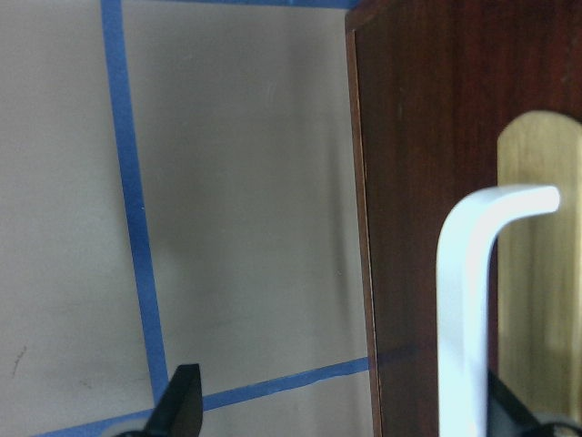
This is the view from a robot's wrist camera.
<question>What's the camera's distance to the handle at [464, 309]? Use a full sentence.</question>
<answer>The handle at [464, 309] sits 0.128 metres from the camera.</answer>
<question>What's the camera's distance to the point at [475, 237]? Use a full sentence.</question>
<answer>The point at [475, 237] sits 0.126 metres from the camera.</answer>
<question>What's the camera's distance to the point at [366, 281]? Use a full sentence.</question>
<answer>The point at [366, 281] sits 0.283 metres from the camera.</answer>
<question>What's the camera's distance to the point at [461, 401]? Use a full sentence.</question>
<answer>The point at [461, 401] sits 0.132 metres from the camera.</answer>
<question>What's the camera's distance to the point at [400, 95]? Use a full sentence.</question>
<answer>The point at [400, 95] sits 0.218 metres from the camera.</answer>
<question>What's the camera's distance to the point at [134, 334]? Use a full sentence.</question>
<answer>The point at [134, 334] sits 0.245 metres from the camera.</answer>
